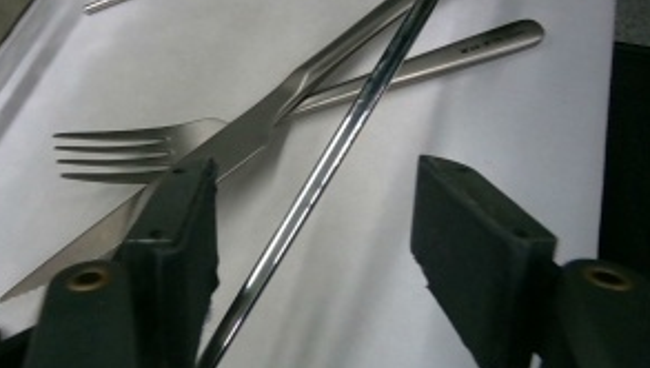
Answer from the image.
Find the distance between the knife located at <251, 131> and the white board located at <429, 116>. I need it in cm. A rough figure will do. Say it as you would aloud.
Seven centimetres
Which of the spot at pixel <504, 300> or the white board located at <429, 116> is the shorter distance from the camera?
The spot at pixel <504, 300>
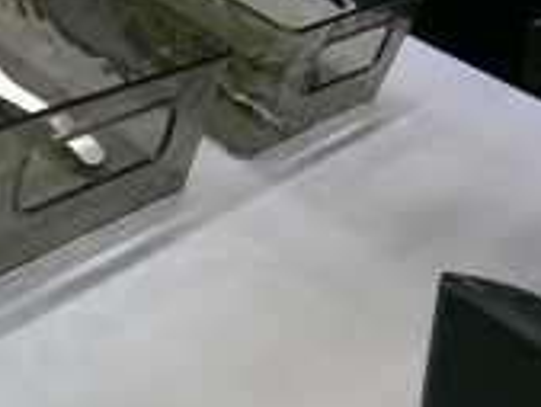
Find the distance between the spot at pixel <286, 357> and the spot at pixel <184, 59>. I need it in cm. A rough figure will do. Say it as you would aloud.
Fourteen centimetres
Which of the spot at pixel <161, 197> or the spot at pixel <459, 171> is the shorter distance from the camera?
The spot at pixel <161, 197>
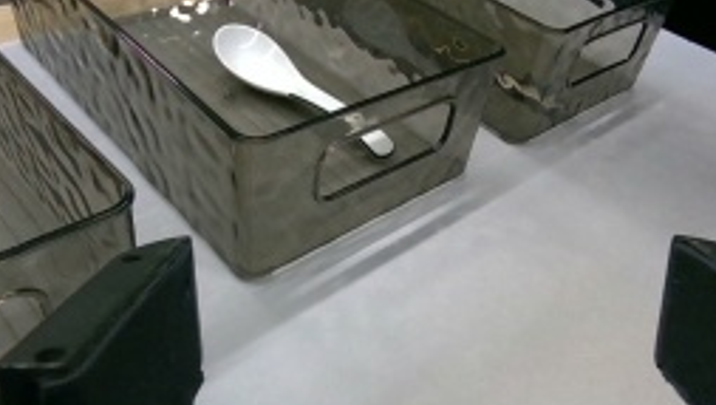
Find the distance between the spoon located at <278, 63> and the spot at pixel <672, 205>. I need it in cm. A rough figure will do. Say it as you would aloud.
Twenty-five centimetres
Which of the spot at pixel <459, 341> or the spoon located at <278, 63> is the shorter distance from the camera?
The spot at pixel <459, 341>
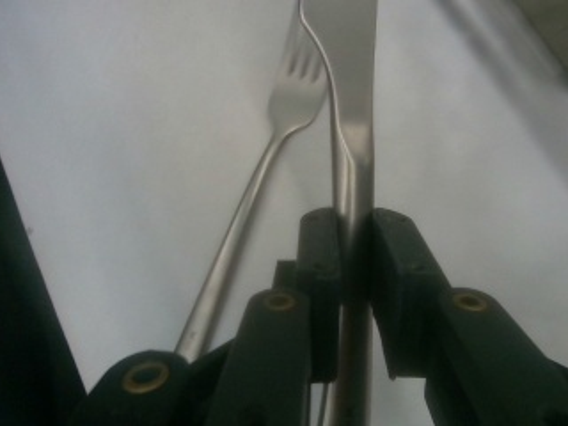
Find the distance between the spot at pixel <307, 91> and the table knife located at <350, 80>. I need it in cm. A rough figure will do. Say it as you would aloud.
Nine centimetres
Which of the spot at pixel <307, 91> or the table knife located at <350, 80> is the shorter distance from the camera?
The table knife located at <350, 80>
